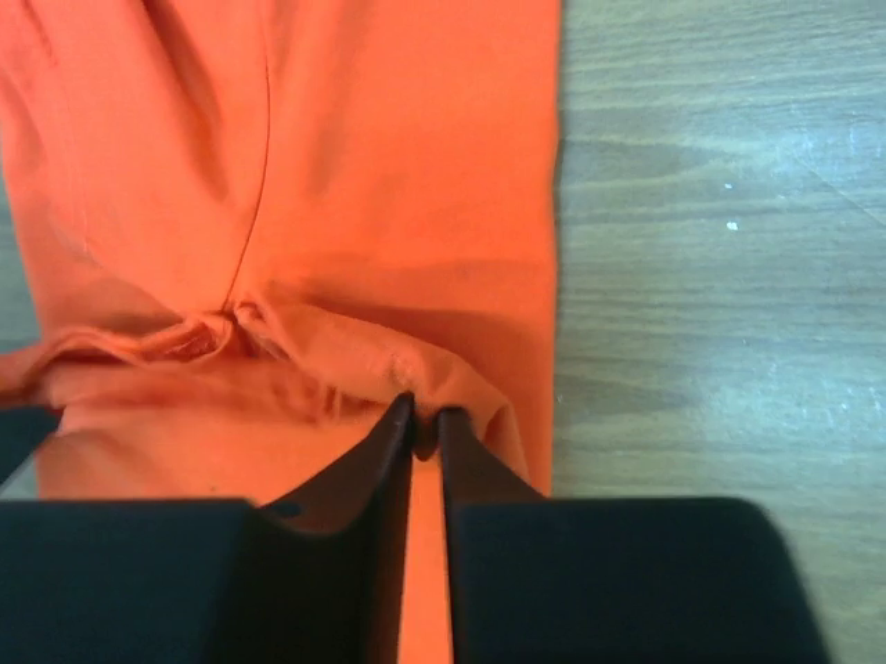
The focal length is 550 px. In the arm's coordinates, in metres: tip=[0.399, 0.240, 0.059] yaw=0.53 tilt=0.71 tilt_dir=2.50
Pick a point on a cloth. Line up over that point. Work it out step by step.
Cloth: pixel (281, 204)
Where the gripper would land: (459, 373)
Gap right in the picture ~ -0.059 m
Gap up in the picture ~ 0.055 m
Picture right, in the arm's axes = (cos(yaw), sin(yaw)) = (cos(0.53), sin(0.53)) = (0.863, 0.506)
Picture up, in the arm's axes = (-sin(yaw), cos(yaw)) = (-0.506, 0.863)
Move = gap right * picture right + gap up * picture up = -0.059 * (0.863, 0.506) + 0.055 * (-0.506, 0.863) = (-0.079, 0.018) m
Target = tip + move = (0.399, 0.240) + (-0.079, 0.018) = (0.320, 0.258) m
Distance to move = sqrt((-0.079)**2 + 0.018**2) = 0.081 m
Lined up before moving (within 0.02 m)? 0.081 >= 0.02, so no
